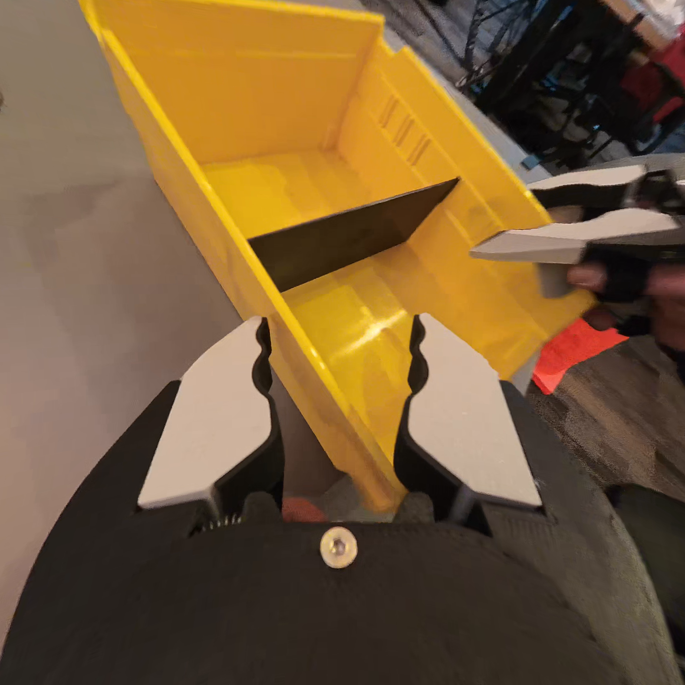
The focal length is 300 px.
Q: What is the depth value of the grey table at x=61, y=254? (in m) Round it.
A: 0.19 m
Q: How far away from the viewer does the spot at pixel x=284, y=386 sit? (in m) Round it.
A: 0.20 m
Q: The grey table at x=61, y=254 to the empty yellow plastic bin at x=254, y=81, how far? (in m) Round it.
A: 0.17 m
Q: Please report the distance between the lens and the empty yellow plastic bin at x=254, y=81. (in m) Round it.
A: 0.20 m
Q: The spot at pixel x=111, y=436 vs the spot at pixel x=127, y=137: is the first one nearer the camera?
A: yes
